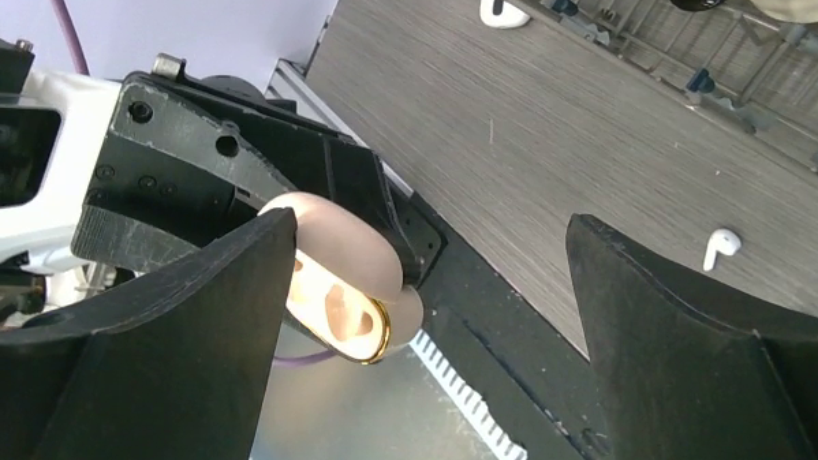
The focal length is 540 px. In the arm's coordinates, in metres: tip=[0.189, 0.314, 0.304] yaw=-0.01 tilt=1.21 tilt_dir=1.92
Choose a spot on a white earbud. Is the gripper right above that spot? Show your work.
White earbud: pixel (724, 243)
Going straight down, the gripper lands at: (723, 251)
Gap right in the image ≈ 0.001 m
Gap up in the image ≈ 0.006 m
Image right, in the arm's axes = (cos(yaw), sin(yaw)) = (cos(-0.01), sin(-0.01)) = (1.000, -0.010)
Image up, in the arm's axes = (-sin(yaw), cos(yaw)) = (0.010, 1.000)
Move = gap right × image right + gap up × image up = 0.001 × (1.000, -0.010) + 0.006 × (0.010, 1.000) = (0.001, 0.006) m
New position = tip + move = (0.189, 0.314) + (0.001, 0.006) = (0.190, 0.320) m
Distance to move = √(0.001² + 0.006²) = 0.006 m
Lined up (within 0.02 m)? 0.006 < 0.02, so yes
